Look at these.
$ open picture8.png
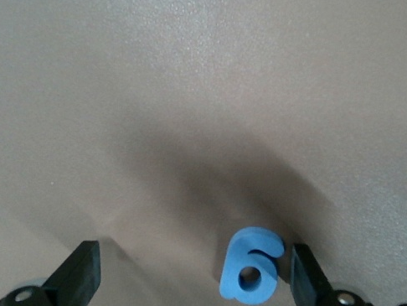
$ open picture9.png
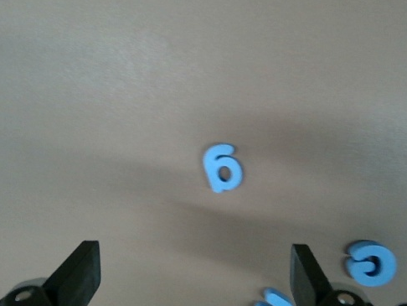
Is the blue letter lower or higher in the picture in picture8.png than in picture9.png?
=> Lower
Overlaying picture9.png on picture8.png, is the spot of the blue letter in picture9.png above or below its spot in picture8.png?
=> Above
